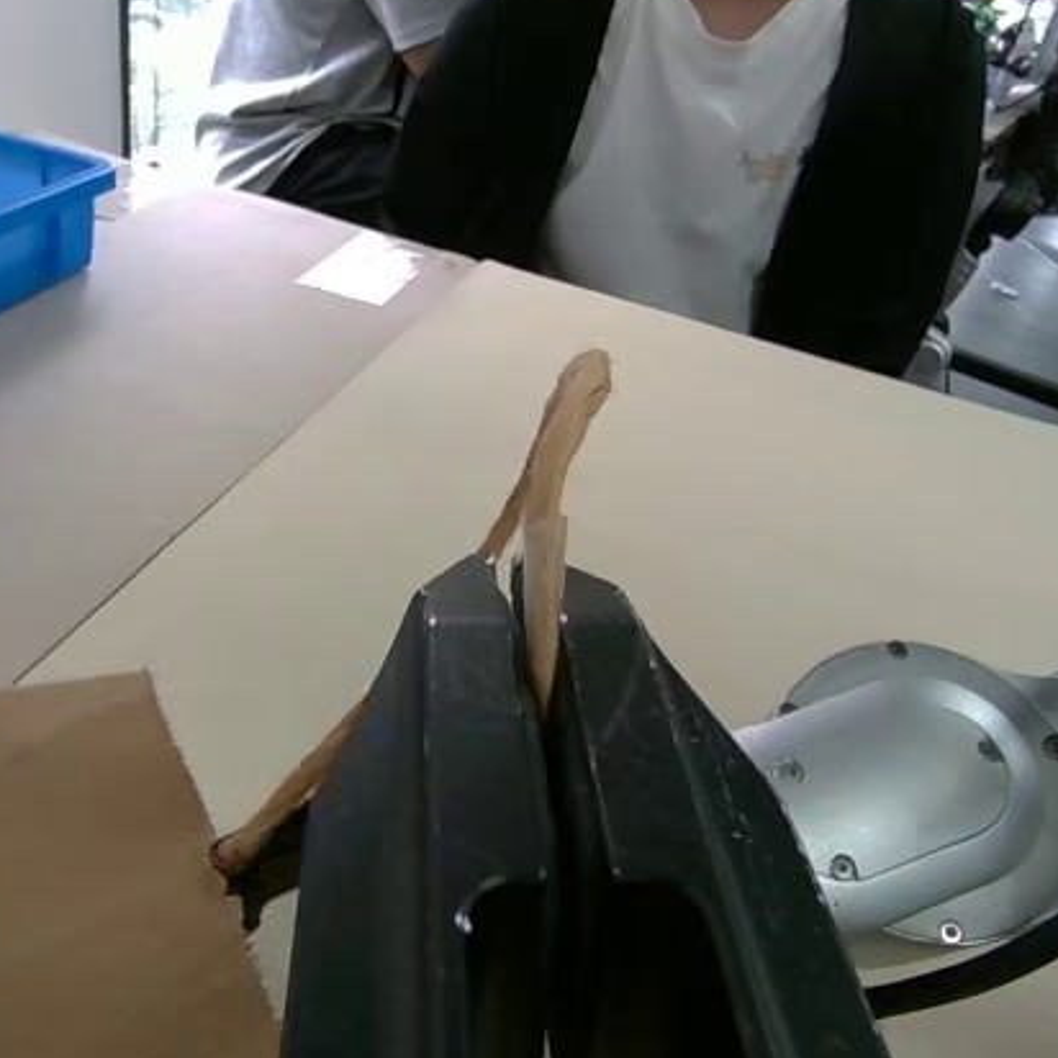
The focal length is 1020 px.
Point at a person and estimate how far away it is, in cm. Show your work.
Location: (733, 101)
Edge pixels: (449, 28), (973, 178)
Size in the image = sqrt((973 - 449)^2 + (178 - 28)^2) = 545 px
Actual size: about 46.9 cm
Depth = focal length * actual size / size in the image = 1020 * 46.9 / 545 = 87.8 cm
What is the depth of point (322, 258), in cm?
67.8
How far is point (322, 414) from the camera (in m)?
0.502
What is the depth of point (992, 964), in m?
0.187
